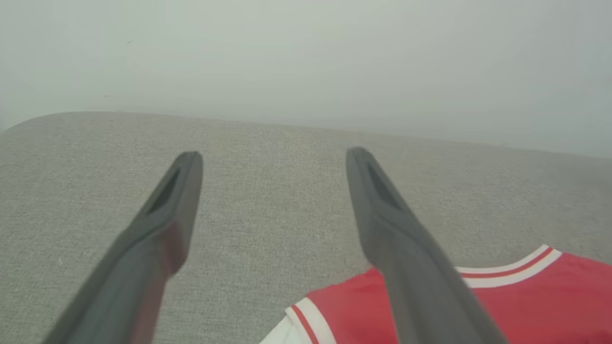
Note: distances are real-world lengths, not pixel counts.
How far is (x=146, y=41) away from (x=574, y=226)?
2.135 ft

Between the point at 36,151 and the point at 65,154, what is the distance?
0.04 metres

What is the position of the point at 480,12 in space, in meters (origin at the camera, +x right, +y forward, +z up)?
(0.279, 0.565, 0.256)

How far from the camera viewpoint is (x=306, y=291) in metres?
0.28

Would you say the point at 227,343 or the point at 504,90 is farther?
the point at 504,90

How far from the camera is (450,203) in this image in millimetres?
382

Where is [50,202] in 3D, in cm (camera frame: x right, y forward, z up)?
(-24.0, 33.1, -2.9)

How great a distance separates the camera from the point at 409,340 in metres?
0.07

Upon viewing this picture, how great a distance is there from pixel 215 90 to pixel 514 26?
0.52m

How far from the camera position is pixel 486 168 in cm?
44.9

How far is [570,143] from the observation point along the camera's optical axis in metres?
0.71

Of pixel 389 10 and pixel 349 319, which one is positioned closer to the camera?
pixel 349 319

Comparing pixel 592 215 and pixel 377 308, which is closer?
pixel 377 308

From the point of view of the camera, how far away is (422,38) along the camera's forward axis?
590 mm

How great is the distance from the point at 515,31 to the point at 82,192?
661 mm

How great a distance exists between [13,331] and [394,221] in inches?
11.02

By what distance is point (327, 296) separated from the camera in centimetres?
26.7

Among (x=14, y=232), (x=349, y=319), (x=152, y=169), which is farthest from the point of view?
(x=152, y=169)

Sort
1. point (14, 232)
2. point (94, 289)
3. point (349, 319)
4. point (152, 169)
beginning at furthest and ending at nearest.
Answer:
point (152, 169)
point (14, 232)
point (349, 319)
point (94, 289)

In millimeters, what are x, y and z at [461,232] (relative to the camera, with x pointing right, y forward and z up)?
(143, 347, -56)

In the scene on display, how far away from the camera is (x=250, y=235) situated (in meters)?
0.32

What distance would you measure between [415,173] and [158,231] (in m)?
0.38

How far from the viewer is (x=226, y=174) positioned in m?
0.38
